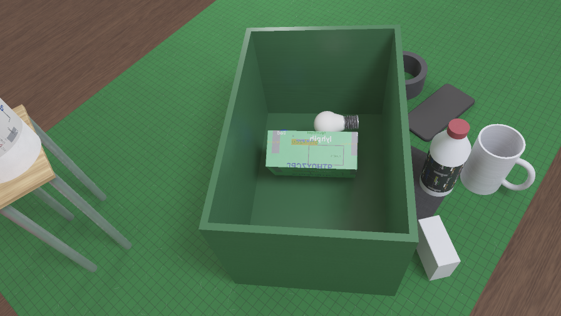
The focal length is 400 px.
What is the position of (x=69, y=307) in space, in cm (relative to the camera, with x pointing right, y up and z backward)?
(-35.9, -25.4, -68.1)

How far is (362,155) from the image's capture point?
783mm

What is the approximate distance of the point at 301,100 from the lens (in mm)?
827

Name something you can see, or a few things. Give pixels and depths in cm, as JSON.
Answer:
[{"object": "box", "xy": [436, 248], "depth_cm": 59.7}, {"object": "phone", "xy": [438, 111], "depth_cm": 81.6}, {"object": "bottle", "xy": [446, 158], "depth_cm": 62.8}, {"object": "bulb", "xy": [335, 122], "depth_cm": 69.7}]

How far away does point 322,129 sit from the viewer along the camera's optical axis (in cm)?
69.9

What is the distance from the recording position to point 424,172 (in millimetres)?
702

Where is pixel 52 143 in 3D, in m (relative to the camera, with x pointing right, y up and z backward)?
(-0.368, 0.024, -0.646)

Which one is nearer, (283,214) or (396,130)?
(396,130)

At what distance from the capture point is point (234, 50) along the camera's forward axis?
1004 mm

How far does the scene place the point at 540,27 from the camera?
93.0cm

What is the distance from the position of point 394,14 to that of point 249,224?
2.168 ft

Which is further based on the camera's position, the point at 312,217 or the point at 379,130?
the point at 379,130

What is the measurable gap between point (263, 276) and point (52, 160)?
558mm

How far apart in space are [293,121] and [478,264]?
0.434 m

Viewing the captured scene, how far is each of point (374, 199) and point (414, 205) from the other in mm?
251

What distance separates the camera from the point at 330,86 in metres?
0.783

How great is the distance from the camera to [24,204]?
0.812 meters
